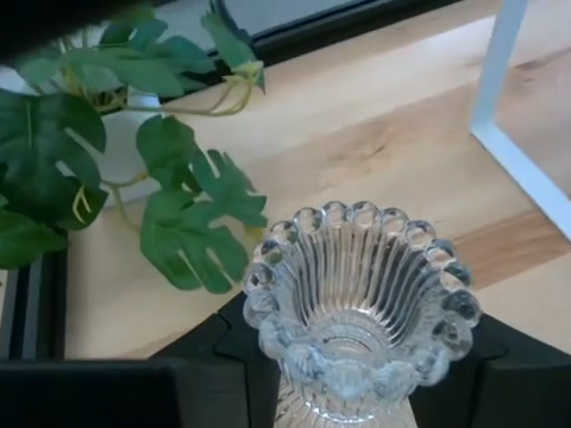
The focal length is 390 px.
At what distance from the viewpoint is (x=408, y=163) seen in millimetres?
238

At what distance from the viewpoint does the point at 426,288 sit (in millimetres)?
69

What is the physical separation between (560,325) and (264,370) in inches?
6.35

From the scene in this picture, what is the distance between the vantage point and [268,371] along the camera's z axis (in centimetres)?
7.4

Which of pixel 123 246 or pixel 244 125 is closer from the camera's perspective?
pixel 123 246

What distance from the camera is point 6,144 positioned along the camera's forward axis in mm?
170

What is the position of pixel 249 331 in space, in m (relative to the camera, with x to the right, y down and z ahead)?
(-0.006, 0.021, 0.068)

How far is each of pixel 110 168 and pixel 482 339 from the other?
177mm

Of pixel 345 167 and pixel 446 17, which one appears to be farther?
pixel 446 17

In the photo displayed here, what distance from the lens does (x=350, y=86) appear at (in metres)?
0.292

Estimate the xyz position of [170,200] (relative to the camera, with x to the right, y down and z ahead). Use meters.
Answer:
(-0.049, -0.006, 0.167)

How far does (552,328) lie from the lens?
0.545 ft

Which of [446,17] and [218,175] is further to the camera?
[446,17]

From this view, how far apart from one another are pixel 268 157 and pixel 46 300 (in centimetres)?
15.6

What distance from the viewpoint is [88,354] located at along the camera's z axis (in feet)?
0.680

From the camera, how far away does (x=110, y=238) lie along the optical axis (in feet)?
0.819

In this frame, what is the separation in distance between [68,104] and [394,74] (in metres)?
0.221
